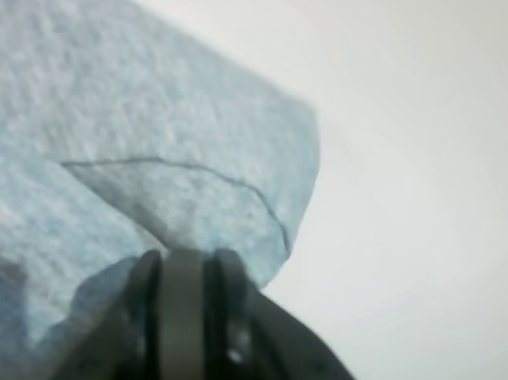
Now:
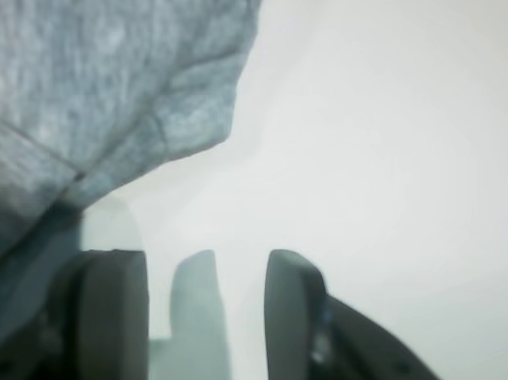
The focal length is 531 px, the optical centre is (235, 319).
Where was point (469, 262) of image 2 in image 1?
[358, 310]
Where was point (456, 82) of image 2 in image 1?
[337, 186]
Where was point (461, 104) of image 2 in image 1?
[342, 200]
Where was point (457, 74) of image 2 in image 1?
[337, 180]
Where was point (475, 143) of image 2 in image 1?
[355, 226]
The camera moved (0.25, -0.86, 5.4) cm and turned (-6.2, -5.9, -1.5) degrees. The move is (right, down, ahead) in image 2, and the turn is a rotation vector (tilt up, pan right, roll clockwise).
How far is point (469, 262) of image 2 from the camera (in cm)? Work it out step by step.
In image 1: (358, 310)
Lens distortion: small
Without the rotation = (358, 310) rotated by (6.2, 5.9, 1.5) degrees = (419, 255)
Parallax in x = 419 - 469 = -50 px
Pixels from centre = 419 - 235 = 184 px
Depth = (focal length · move right - pixels from centre · move ahead) / parallax = (531 · 0.25 - 184 · 5.4) / (-50) = (132.75 - 993.6) / (-50) = -860.85 / (-50) = 17.2 cm
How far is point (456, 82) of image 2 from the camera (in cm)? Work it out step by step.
In image 1: (337, 186)
Lens distortion: small
Without the rotation = (337, 186) rotated by (6.2, 5.9, 1.5) degrees = (404, 122)
Parallax in x = 404 - 456 = -52 px
Pixels from centre = 404 - 235 = 169 px
Depth = (focal length · move right - pixels from centre · move ahead) / parallax = (531 · 0.25 - 169 · 5.4) / (-52) = (132.75 - 912.6) / (-52) = -779.85 / (-52) = 15.0 cm
